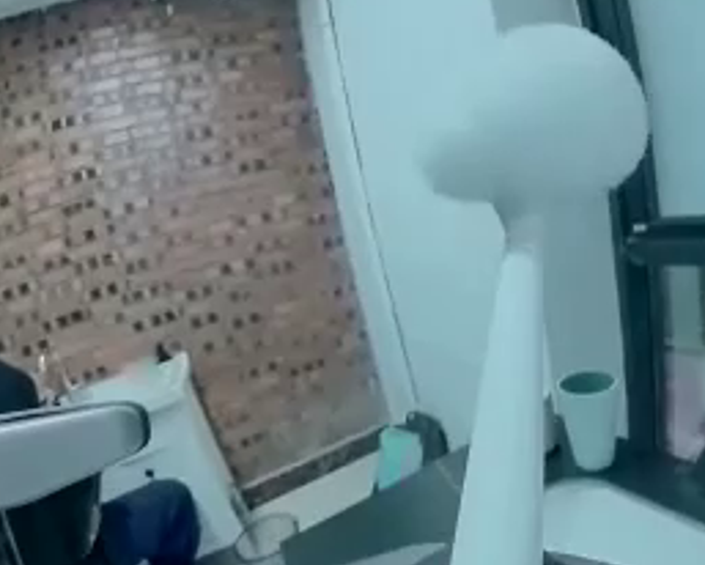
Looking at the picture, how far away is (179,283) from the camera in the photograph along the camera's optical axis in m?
2.739

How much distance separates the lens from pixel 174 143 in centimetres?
270.6

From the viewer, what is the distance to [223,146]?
9.223 ft

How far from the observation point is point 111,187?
8.490 feet

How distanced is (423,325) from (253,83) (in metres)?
2.037

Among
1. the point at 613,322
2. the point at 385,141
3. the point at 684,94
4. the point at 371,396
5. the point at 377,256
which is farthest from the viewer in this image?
the point at 371,396

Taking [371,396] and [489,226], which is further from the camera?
[371,396]

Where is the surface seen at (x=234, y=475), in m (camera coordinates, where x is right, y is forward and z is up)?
(-0.886, 2.832, -1.323)

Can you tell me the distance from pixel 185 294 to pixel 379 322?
1.281m

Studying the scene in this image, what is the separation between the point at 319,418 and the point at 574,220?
8.096 feet

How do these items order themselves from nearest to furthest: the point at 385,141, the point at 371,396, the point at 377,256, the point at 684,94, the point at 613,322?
the point at 684,94
the point at 613,322
the point at 385,141
the point at 377,256
the point at 371,396

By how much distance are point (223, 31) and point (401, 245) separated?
2027 millimetres

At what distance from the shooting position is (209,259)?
2.801m

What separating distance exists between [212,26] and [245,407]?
258.4cm

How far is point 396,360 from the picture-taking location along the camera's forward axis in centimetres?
274.0

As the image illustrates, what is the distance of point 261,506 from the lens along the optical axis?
2.851 m

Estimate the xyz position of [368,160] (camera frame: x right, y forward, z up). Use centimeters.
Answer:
(7.3, 229.3, 66.7)

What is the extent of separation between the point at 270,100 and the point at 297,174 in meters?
0.547

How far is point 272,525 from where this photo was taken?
2.081m

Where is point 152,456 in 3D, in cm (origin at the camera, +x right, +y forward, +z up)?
(-102.4, 197.1, -81.3)

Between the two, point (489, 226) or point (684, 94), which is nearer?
point (684, 94)

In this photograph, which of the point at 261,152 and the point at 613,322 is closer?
the point at 613,322

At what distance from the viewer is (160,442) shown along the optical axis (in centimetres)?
198.5
